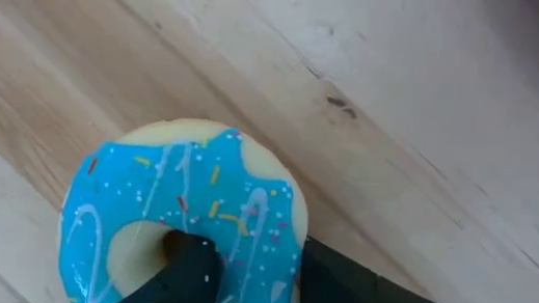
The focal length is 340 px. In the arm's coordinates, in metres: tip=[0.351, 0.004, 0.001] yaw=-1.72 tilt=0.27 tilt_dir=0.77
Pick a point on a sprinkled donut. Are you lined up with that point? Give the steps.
Sprinkled donut: at (187, 177)
Going straight down, the gripper lands at: (252, 247)
Gap right in the image ≈ -0.017 m
Gap up in the image ≈ 0.025 m
Image right, in the arm's axes = (cos(yaw), sin(yaw)) = (cos(-1.72), sin(-1.72)) = (-0.149, -0.989)
Image up, in the arm's axes = (-sin(yaw), cos(yaw)) = (0.989, -0.149)
Move = gap right × image right + gap up × image up = -0.017 × (-0.149, -0.989) + 0.025 × (0.989, -0.149) = (0.027, 0.013) m
New position = tip + move = (0.351, 0.004) + (0.027, 0.013) = (0.378, 0.017) m
Length of the move = √(0.027² + 0.013²) = 0.030 m
Lined up (within 0.02 m)? 0.030 ≥ 0.02, so no
